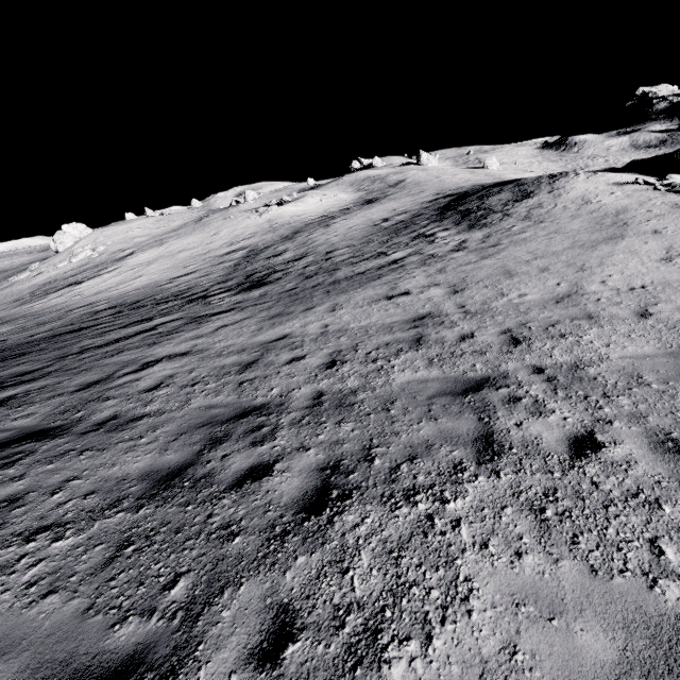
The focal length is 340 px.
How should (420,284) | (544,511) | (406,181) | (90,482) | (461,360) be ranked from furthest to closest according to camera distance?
(406,181) > (420,284) > (461,360) > (90,482) > (544,511)

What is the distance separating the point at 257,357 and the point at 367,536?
6.26m

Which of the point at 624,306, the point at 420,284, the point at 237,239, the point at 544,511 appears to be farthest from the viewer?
the point at 237,239

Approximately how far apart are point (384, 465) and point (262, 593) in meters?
1.88

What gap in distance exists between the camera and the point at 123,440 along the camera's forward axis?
5.67 meters

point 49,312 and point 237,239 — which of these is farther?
point 237,239

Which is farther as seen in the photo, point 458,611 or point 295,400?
point 295,400

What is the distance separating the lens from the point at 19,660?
2490 millimetres

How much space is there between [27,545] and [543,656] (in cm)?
484

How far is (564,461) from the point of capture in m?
3.95

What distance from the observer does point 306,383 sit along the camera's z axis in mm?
7043

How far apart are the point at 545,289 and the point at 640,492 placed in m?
8.07

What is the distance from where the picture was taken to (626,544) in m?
2.93

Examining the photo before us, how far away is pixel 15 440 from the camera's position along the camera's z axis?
6227 mm

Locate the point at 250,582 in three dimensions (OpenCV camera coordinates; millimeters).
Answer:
(-754, 2038, 2854)

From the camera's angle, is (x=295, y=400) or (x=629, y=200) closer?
(x=295, y=400)

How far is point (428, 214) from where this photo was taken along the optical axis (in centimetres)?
2503

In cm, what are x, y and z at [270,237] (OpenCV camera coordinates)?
(-670, -988, 3275)

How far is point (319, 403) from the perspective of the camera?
6145 mm

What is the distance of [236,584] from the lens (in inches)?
112

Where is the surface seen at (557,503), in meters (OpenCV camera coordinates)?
(2.17, 1.63, 3.39)

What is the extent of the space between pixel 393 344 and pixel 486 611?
6070 mm

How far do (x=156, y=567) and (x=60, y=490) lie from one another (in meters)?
2.42
